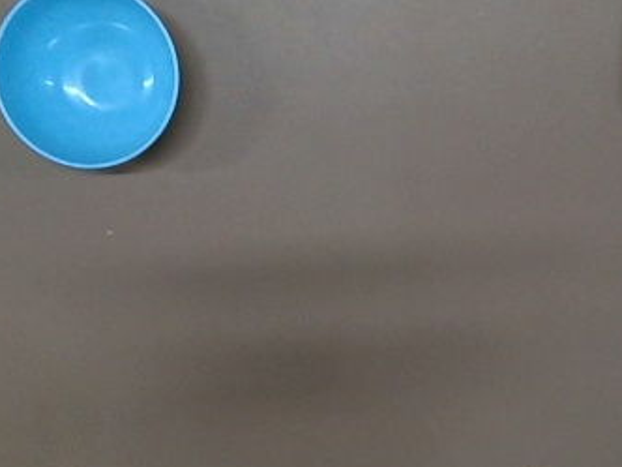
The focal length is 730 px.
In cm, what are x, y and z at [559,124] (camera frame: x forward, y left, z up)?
(57.2, -20.0, 8.7)

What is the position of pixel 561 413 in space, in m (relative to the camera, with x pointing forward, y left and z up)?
(0.616, -0.215, -0.155)

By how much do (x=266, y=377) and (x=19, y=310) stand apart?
0.705ft

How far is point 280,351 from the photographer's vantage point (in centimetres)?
61.7

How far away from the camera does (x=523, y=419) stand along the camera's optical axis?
61.8 centimetres

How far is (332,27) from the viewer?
567 mm

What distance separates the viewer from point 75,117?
22.64 inches

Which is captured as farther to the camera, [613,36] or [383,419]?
[383,419]

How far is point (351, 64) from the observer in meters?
0.572

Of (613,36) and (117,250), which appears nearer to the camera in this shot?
(613,36)

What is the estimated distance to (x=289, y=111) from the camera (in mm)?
581

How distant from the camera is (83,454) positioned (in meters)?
0.642

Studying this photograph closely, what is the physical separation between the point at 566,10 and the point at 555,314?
247 millimetres

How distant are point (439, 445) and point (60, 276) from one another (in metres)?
0.351

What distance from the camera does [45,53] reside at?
558mm

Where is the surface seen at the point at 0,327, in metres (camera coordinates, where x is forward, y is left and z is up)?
(0.624, 0.260, -0.079)

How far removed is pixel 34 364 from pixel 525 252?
1.391 feet

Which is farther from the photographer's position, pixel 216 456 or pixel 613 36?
pixel 216 456

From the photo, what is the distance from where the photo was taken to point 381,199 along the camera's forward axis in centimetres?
59.0

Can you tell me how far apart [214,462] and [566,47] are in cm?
45.5

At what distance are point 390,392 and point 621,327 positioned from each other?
0.664 ft
